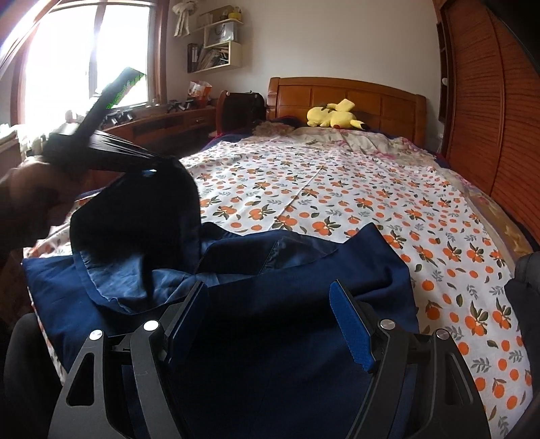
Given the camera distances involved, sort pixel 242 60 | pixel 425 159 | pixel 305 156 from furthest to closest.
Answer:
pixel 242 60
pixel 425 159
pixel 305 156

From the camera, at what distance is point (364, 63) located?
1.292 metres

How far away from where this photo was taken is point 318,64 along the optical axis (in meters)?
1.465

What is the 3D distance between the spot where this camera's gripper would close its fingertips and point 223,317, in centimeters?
6.1

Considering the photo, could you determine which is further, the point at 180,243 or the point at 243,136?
the point at 243,136

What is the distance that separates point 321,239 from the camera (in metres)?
0.353

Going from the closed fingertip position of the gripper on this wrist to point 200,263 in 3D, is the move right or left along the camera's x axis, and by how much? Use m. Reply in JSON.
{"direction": "left", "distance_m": 0.083}

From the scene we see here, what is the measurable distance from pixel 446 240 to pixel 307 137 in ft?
4.042

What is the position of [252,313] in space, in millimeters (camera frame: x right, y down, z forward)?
(-14, 70, 163)

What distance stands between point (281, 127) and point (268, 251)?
60.81 inches

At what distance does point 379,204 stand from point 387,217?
2.48 inches

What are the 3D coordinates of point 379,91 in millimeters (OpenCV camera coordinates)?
(967, -1221, 1339)

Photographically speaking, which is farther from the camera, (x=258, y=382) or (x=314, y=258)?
(x=314, y=258)

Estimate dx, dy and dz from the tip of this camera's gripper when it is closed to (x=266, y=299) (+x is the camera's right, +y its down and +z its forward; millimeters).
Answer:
(-4, 24, 44)

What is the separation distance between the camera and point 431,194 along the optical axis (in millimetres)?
523

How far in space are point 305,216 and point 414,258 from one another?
235mm

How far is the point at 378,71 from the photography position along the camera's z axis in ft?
4.199

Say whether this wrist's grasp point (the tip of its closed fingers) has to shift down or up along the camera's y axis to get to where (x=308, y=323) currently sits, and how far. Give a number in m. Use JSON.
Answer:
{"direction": "down", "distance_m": 0.047}

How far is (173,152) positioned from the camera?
1.463m

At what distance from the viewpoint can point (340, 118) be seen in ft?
4.635

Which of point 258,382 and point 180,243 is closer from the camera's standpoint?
point 258,382

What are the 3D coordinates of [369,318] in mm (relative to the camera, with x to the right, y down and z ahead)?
(43, 39, 77)

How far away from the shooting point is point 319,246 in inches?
12.96

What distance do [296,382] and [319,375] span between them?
1.9 cm

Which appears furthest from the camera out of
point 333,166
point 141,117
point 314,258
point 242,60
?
point 242,60

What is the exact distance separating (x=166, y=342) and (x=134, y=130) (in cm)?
153.3

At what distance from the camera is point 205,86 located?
163.3 cm
